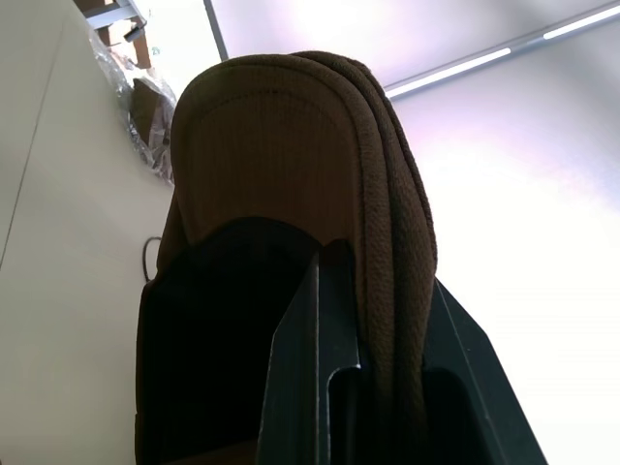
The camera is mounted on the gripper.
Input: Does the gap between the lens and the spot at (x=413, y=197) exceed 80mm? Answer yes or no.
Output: No
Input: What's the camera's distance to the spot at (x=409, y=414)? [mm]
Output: Around 58mm.
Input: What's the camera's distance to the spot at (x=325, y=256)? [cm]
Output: Around 7.7cm.
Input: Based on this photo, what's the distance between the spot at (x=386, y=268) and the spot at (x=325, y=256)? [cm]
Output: roughly 1.7cm
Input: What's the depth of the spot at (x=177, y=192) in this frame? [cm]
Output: 14.1cm.
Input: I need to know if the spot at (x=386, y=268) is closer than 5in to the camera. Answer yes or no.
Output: Yes
